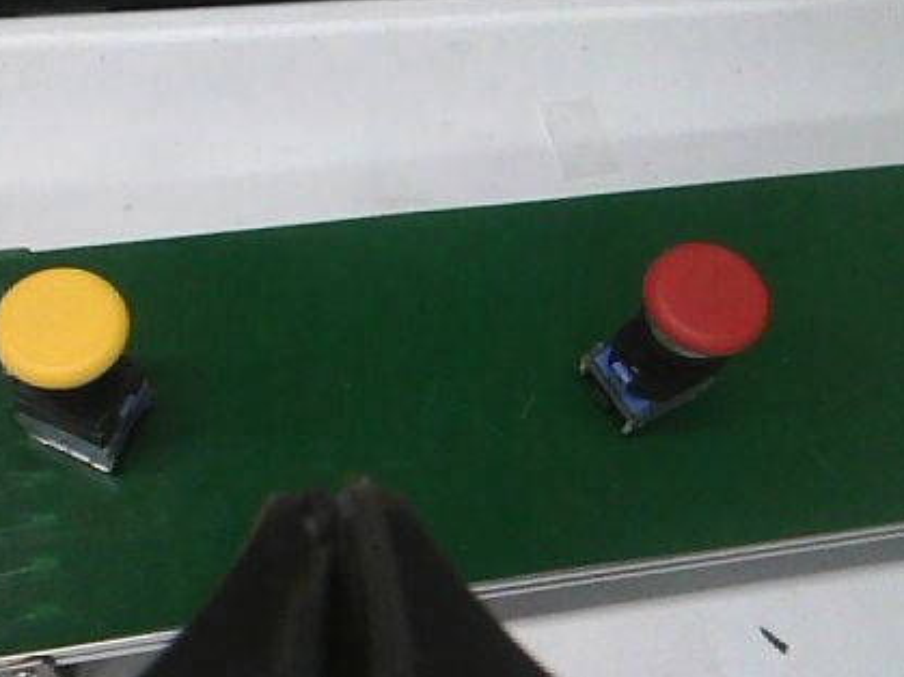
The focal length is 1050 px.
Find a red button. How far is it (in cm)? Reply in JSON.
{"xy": [706, 296], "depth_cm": 31.4}
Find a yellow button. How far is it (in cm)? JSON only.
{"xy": [59, 328], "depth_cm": 29.5}
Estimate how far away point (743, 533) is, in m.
0.368
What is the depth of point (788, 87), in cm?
55.8
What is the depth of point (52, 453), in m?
0.360
